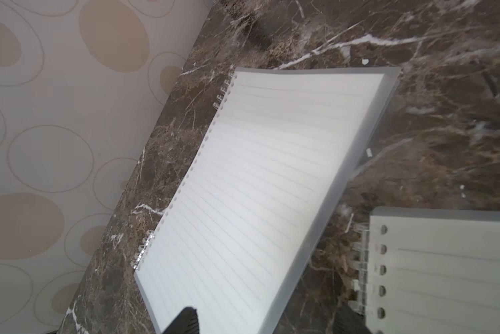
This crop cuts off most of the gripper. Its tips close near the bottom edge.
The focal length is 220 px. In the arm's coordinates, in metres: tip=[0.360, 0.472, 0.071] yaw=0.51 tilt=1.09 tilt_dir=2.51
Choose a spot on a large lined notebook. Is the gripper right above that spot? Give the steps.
Large lined notebook: pixel (236, 234)
Where the gripper would land: (321, 316)
Error right in the image ≈ -0.071 m
Error up in the image ≈ 0.058 m
Image right, in the arm's axes = (cos(yaw), sin(yaw)) = (cos(0.51), sin(0.51)) = (0.873, 0.488)
Image up, in the arm's axes = (-sin(yaw), cos(yaw)) = (-0.488, 0.873)
Move = error right · image right + error up · image up = -0.071 · (0.873, 0.488) + 0.058 · (-0.488, 0.873) = (-0.090, 0.016) m
New position = tip + move = (0.360, 0.472) + (-0.090, 0.016) = (0.270, 0.488) m
Length of the move = √((-0.090)² + 0.016²) = 0.091 m
Lined up (within 0.02 m)? 0.091 ≥ 0.02, so no
